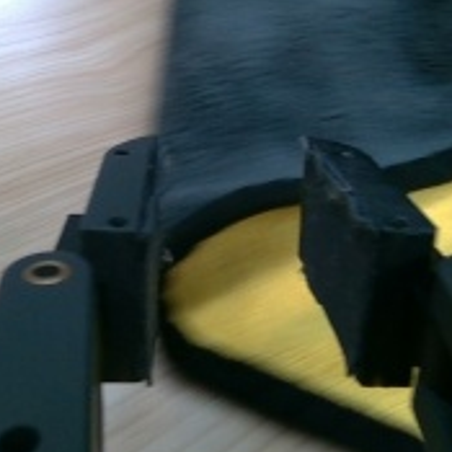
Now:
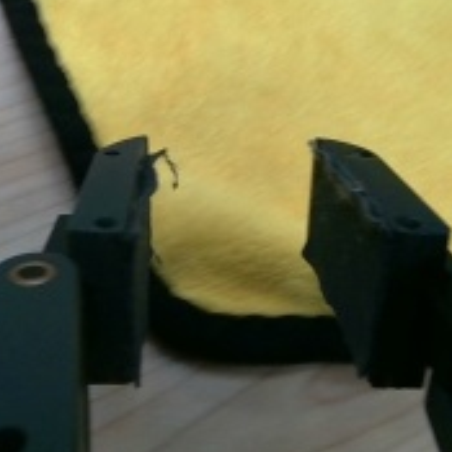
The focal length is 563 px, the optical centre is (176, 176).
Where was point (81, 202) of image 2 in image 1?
on the gripper
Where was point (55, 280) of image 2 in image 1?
on the gripper
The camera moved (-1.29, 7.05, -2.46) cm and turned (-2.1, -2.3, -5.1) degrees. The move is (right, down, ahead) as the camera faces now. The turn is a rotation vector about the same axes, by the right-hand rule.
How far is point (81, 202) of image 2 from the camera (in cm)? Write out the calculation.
Same point in image 1: it moves with the camera, so can't triangulate
Depth by eye ≈ 8.0 cm
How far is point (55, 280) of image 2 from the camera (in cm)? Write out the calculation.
Same point in image 1: it moves with the camera, so can't triangulate
Depth by eye ≈ 6.9 cm
